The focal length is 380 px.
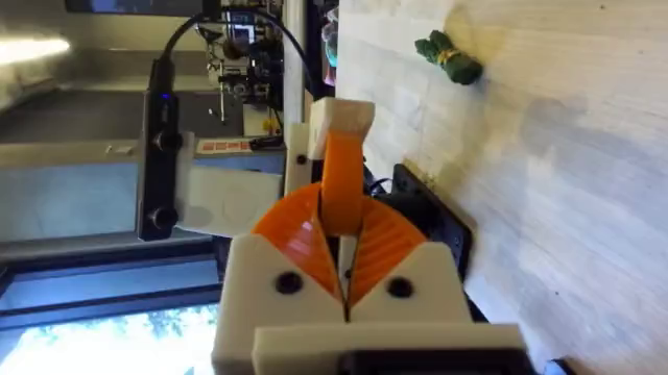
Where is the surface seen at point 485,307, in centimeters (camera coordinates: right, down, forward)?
(14.5, 12.4, 37.6)

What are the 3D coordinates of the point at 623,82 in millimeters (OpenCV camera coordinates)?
(171, -60, 228)

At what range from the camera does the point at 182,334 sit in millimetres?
3225

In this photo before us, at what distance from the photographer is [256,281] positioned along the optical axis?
5.31 inches

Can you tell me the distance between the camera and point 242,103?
599.7 centimetres

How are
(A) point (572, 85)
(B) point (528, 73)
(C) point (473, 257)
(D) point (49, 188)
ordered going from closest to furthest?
(A) point (572, 85) < (B) point (528, 73) < (C) point (473, 257) < (D) point (49, 188)

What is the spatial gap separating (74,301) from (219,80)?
7.371 ft

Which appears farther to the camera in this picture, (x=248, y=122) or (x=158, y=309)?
(x=248, y=122)

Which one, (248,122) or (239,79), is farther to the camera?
(248,122)

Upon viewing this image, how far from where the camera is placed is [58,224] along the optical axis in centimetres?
324.6

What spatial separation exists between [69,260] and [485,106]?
12.829 feet

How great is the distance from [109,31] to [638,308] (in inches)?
282.37

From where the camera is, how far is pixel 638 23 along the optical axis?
218 mm

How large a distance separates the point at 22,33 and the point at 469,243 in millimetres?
6972

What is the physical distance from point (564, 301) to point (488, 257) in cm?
9.0

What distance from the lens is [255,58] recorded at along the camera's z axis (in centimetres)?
276.6

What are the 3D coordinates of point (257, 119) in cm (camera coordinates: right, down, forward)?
(-121.1, -94.9, 572.1)

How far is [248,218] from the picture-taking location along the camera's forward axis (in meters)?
0.313

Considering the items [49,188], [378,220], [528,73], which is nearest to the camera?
[378,220]

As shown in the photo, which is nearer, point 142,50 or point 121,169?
point 121,169

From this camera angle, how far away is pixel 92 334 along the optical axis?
3.116 m

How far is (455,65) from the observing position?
36.7 centimetres

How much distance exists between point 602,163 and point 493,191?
0.115 m
